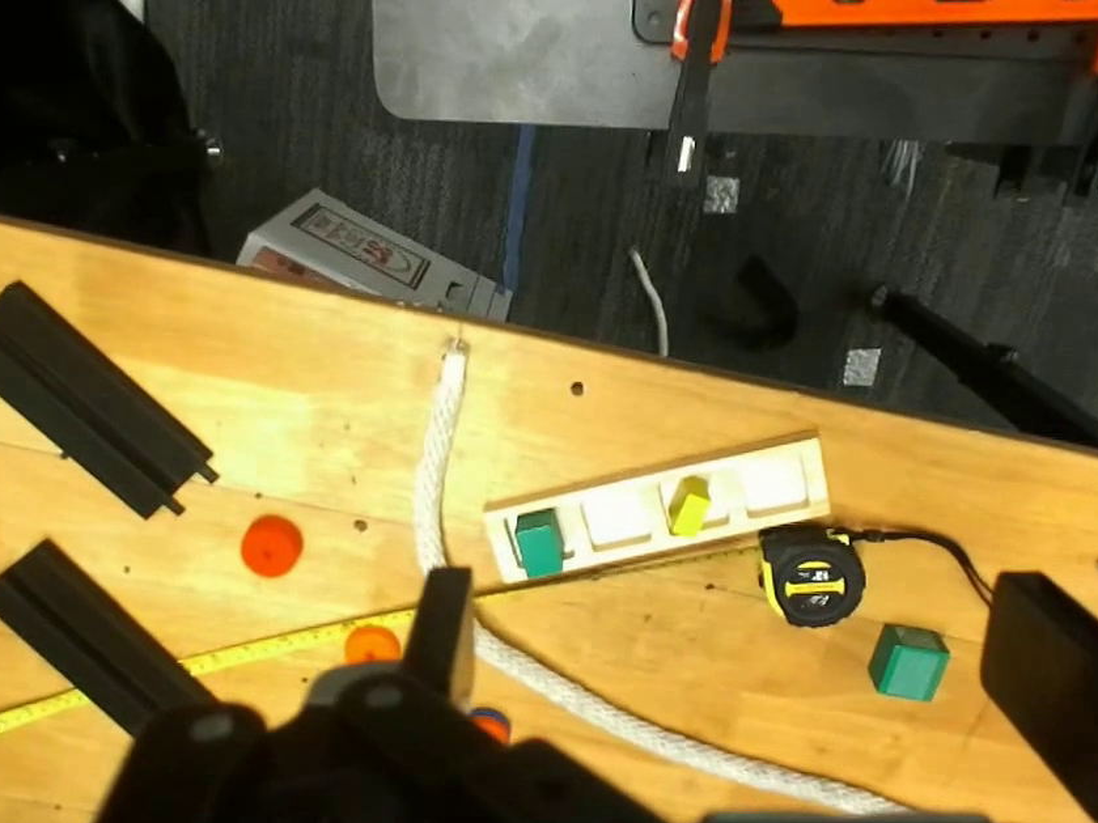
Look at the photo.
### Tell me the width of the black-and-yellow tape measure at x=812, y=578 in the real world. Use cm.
Maybe 6.2 centimetres.

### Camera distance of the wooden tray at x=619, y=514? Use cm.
I'd estimate 61.5 centimetres.

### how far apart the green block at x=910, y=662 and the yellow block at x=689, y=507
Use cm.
My estimate is 18.0 centimetres.

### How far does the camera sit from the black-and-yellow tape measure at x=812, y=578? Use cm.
The camera is 59.2 centimetres from the black-and-yellow tape measure at x=812, y=578.

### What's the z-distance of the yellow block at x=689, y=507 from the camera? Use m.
It's about 0.595 metres away.

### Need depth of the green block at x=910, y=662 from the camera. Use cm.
About 62.0 centimetres.

